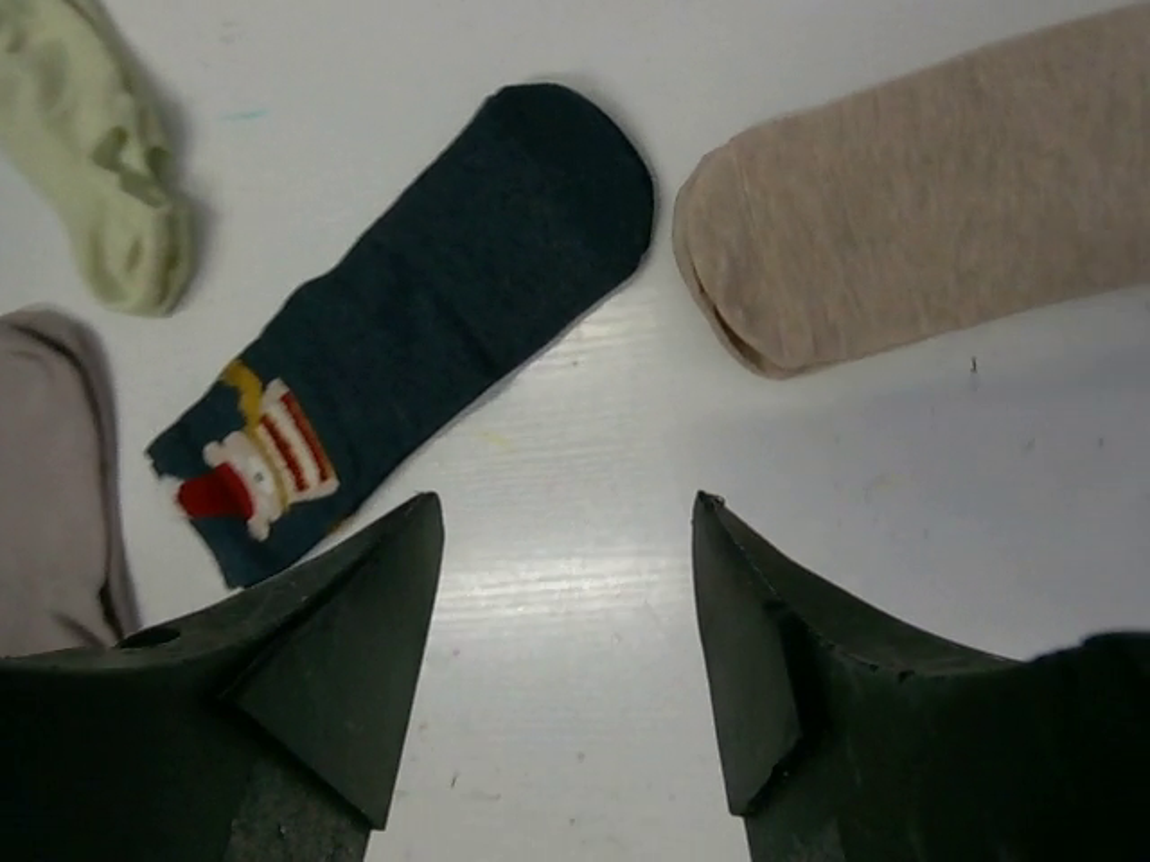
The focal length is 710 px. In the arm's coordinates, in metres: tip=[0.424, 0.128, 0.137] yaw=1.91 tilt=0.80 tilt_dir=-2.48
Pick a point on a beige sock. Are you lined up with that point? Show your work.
Beige sock: pixel (967, 193)
Where the gripper would land if lowered vertically: (676, 440)
Gap right in the picture ≈ 0.091 m
Gap up in the picture ≈ 0.080 m
Picture right, in the arm's axes = (cos(yaw), sin(yaw)) = (cos(1.91), sin(1.91)) = (-0.333, 0.943)
Picture up, in the arm's axes = (-sin(yaw), cos(yaw)) = (-0.943, -0.333)
Move = gap right × picture right + gap up × picture up = 0.091 × (-0.333, 0.943) + 0.080 × (-0.943, -0.333) = (-0.106, 0.059) m
New position = tip + move = (0.424, 0.128) + (-0.106, 0.059) = (0.318, 0.187) m
Length of the move = √((-0.106)² + 0.059²) = 0.121 m
Lined up (within 0.02 m)? 0.121 ≥ 0.02, so no
